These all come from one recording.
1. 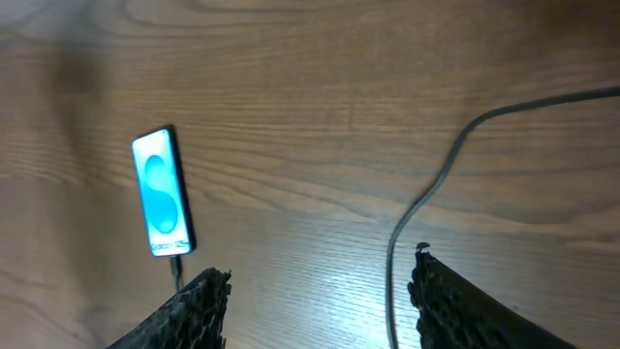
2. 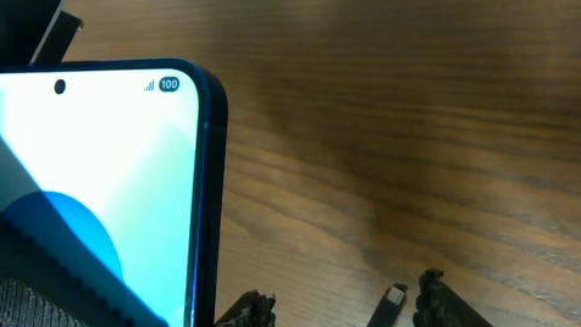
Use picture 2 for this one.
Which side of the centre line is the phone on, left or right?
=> Left.
